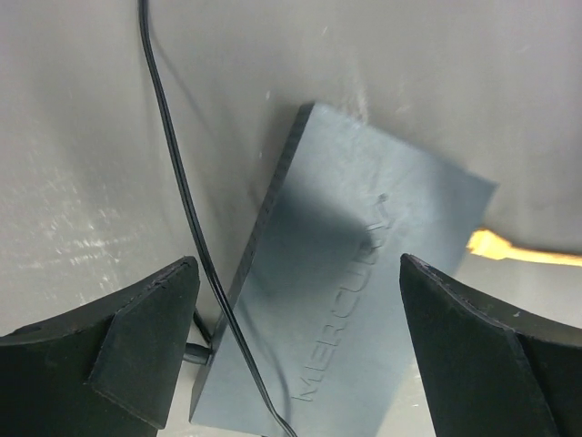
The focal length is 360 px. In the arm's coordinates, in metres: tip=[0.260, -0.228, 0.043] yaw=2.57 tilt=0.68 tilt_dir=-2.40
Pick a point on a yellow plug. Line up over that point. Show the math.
Yellow plug: at (486, 245)
Spot straight below the gripper: (294, 258)
Gap right in the image ~ 0.104 m
Gap up in the image ~ -0.003 m
Image right, in the arm's axes = (cos(yaw), sin(yaw)) = (cos(2.57), sin(2.57)) = (-0.841, 0.541)
Image up, in the arm's axes = (-sin(yaw), cos(yaw)) = (-0.541, -0.841)
Move = gap right * image right + gap up * image up = 0.104 * (-0.841, 0.541) + (-0.003) * (-0.541, -0.841) = (-0.086, 0.059) m
New position = tip + move = (0.260, -0.228) + (-0.086, 0.059) = (0.174, -0.169) m
Distance to move = sqrt((-0.086)**2 + 0.059**2) = 0.104 m
Lined up before moving (within 0.02 m)? 0.104 >= 0.02, so no
